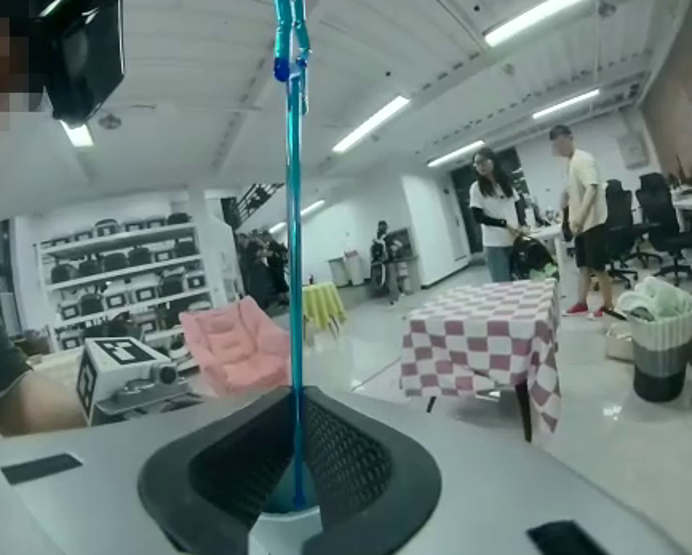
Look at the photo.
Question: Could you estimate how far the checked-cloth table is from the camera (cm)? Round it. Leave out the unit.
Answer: 89

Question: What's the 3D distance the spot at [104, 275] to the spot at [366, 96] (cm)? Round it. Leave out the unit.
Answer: 398

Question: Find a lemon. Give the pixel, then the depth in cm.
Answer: not found

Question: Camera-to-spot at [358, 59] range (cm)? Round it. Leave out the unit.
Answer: 198

